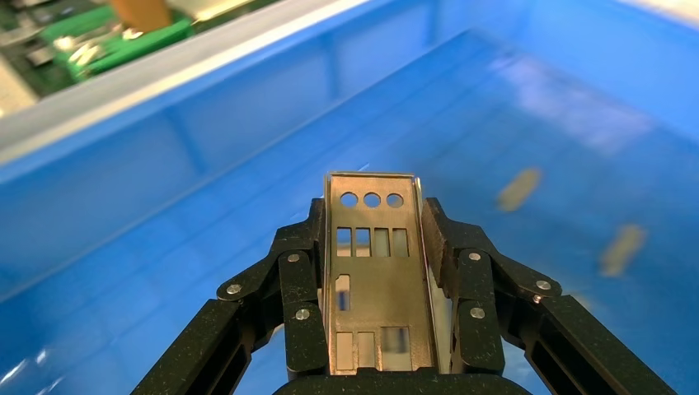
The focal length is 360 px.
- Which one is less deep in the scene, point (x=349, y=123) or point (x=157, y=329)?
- Point (x=157, y=329)
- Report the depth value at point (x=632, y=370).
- About 7.7 cm
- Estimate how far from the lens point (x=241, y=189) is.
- About 25.4 cm
